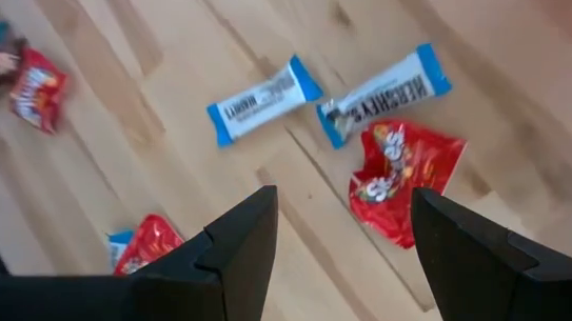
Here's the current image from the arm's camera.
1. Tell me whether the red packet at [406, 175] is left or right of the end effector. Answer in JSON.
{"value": "right"}
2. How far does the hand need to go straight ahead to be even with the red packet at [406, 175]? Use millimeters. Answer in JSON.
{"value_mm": 102}
